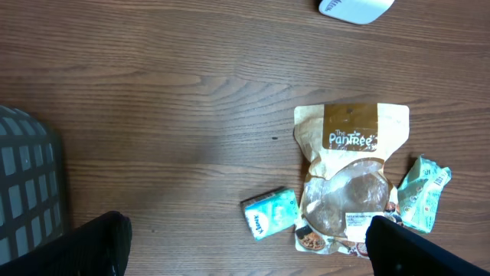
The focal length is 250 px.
Left/right offset of the grey basket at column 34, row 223 with respect to the end effector?
From here, 20.0 cm to the left.

How far must the end effector move forward until its tips are level with the grey basket?
I'd say 10.3 cm.

how far is the teal packet at column 426, row 180 off the gripper centerline, left or right?
Best guess: 28.7 cm to the right.

How far in front of the end effector tip, along its axis, is the teal packet at column 426, row 180?
About 25.5 cm, forward only.

